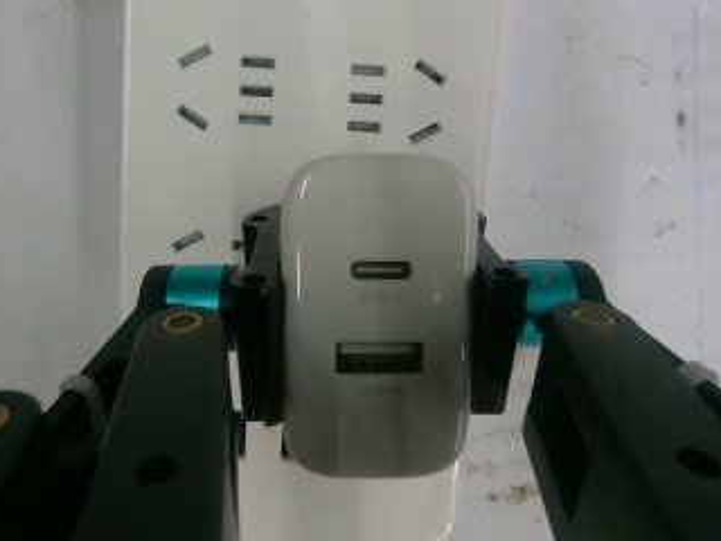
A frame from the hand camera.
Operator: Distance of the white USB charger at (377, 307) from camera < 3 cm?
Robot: No
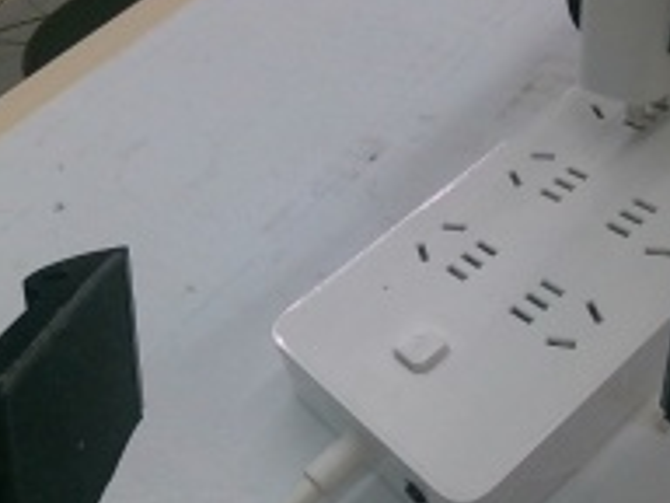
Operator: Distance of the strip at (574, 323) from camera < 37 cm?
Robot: Yes
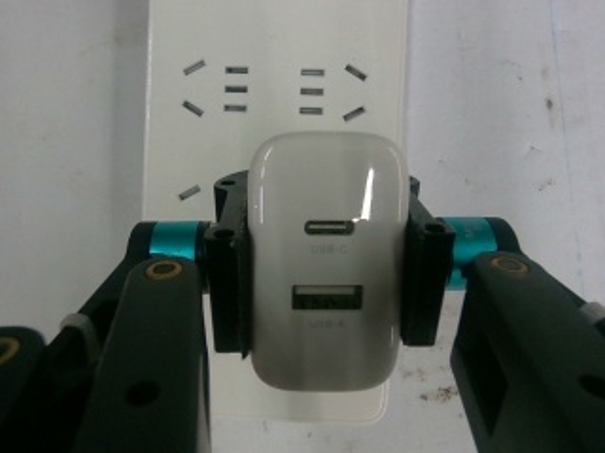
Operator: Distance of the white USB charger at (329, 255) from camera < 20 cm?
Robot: Yes
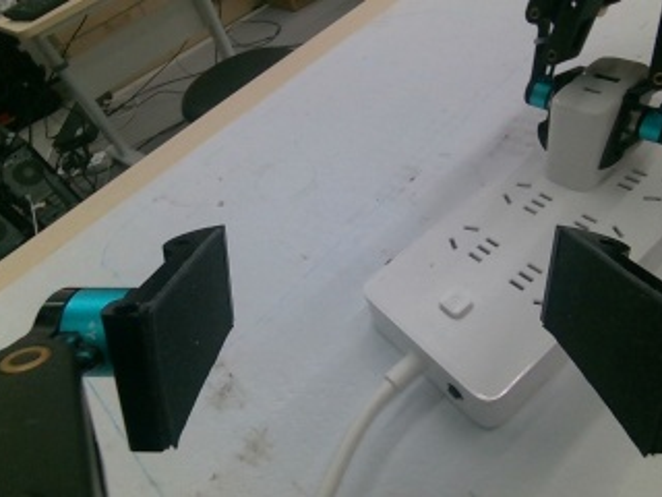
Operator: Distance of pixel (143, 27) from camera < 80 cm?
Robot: No
